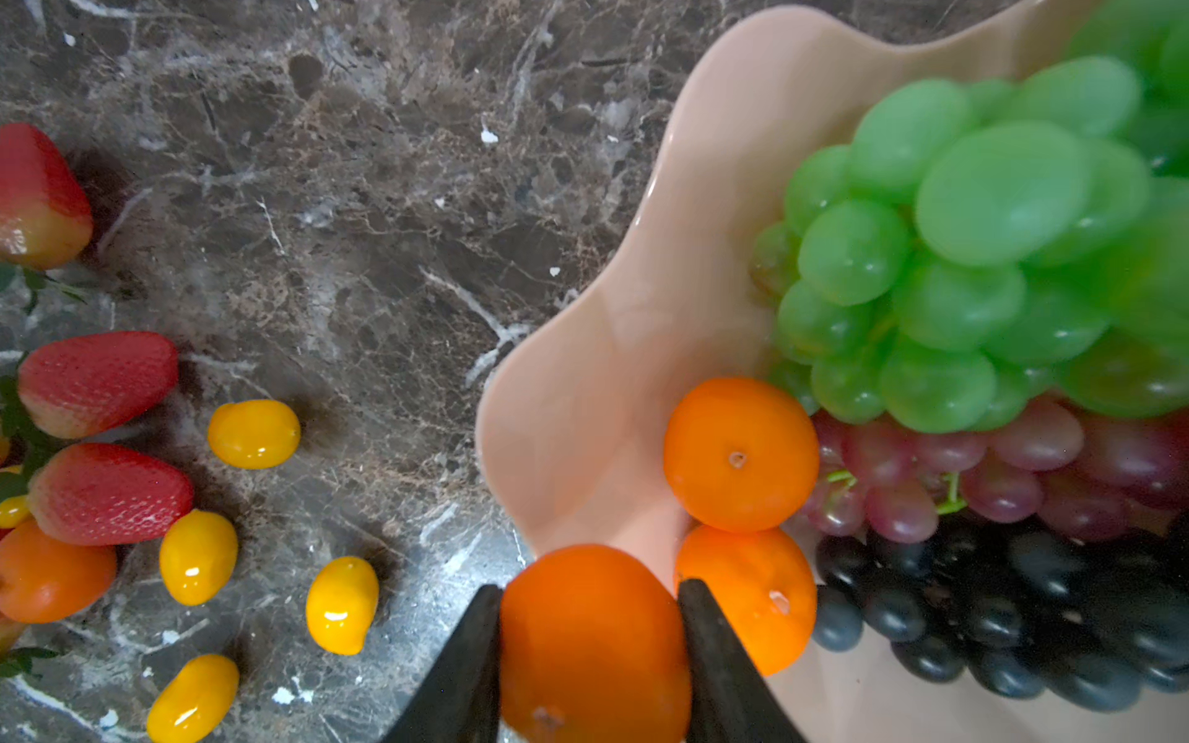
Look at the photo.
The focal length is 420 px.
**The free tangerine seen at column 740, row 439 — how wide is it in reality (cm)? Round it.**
4 centimeters.

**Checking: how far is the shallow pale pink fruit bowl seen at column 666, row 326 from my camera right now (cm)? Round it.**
13 centimeters.

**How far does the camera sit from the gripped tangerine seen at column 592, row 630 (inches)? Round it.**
3 inches.

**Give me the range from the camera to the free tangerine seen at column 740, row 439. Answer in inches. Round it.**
4 inches.

